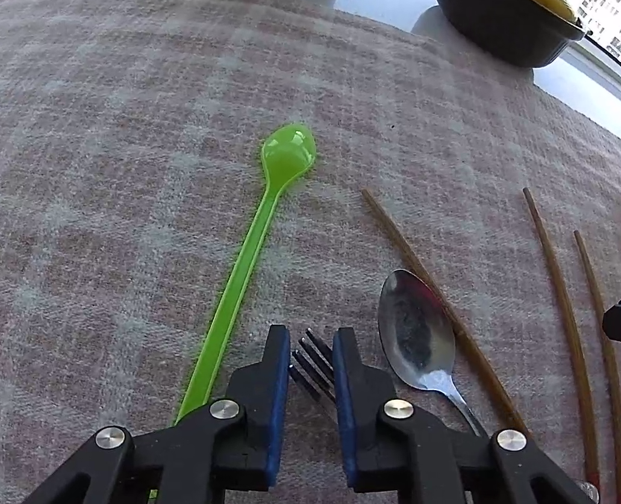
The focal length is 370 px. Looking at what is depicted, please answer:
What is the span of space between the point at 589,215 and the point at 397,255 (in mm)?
177

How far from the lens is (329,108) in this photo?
0.629ft

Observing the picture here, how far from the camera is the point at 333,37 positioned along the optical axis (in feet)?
0.738

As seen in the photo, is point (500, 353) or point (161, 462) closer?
point (161, 462)

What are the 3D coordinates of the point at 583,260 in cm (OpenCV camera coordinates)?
(17.5, 0.6, 19.2)

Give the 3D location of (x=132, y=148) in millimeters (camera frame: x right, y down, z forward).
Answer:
(-83, -48, 154)

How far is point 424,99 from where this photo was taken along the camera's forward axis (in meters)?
0.218

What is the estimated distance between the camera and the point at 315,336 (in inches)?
5.35

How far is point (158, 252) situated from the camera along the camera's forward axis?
0.137 meters

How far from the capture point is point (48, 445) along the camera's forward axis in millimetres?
94

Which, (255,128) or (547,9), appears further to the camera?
(547,9)

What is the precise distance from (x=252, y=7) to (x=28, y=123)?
0.173m

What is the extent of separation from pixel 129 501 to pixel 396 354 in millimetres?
105

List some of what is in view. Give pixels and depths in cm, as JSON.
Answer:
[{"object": "green spoon", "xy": [247, 268], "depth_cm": 14.1}, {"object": "metal spoon", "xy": [415, 331], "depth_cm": 13.8}, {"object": "fork", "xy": [310, 367], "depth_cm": 12.9}, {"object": "checked cloth", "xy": [66, 165], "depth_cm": 14.2}]

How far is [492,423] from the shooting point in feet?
0.446

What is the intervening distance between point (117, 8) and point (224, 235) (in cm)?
20.7

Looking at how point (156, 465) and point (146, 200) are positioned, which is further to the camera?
point (146, 200)

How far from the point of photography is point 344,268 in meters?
0.152
